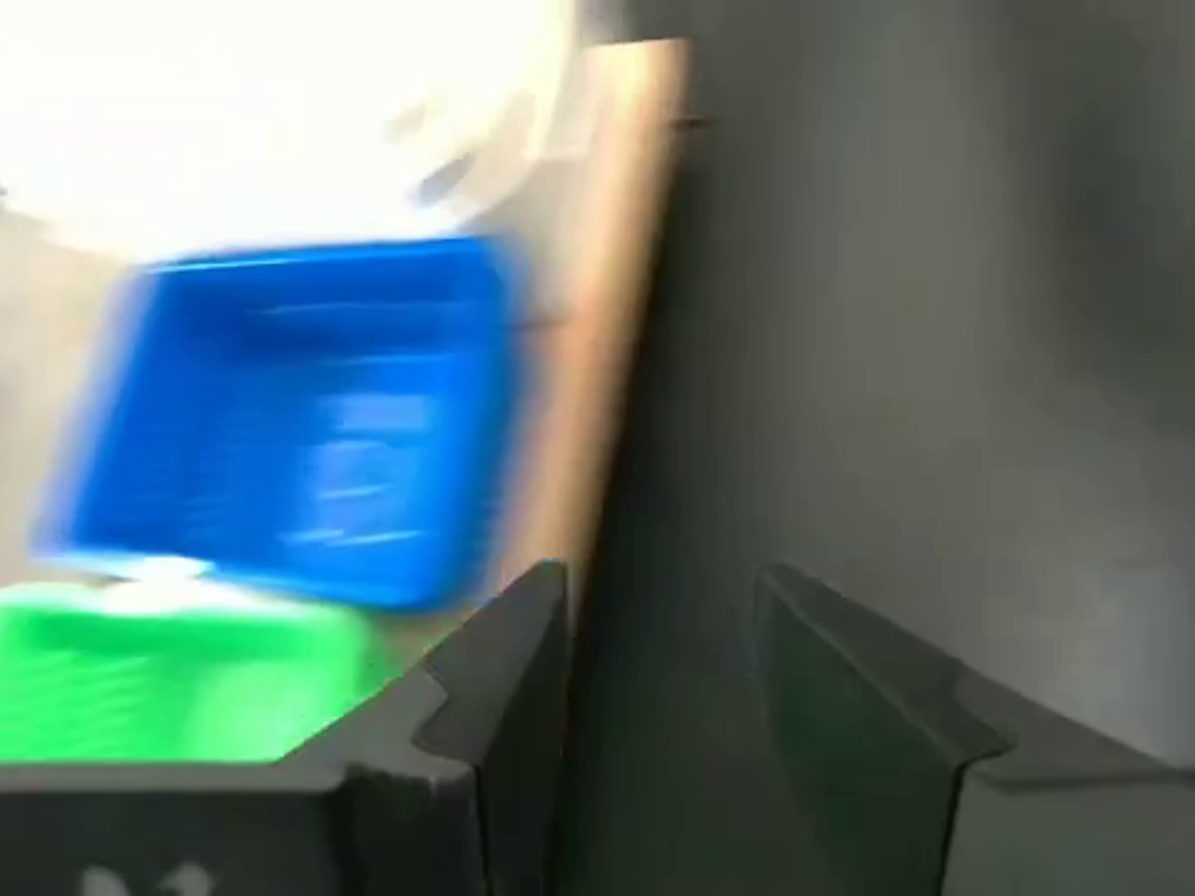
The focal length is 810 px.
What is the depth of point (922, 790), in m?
0.063
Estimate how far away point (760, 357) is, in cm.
33.0
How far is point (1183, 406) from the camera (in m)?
0.271
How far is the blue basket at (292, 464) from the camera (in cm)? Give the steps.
Physical size ≈ 14.9 cm
Edges: (114, 383), (507, 432)
Apparent size = √((507 − 114)² + (432 − 383)²) = 396 px
Distance from the camera = focal length × physical size ÷ apparent size = 810 × 14.9 ÷ 396 = 30.5 cm
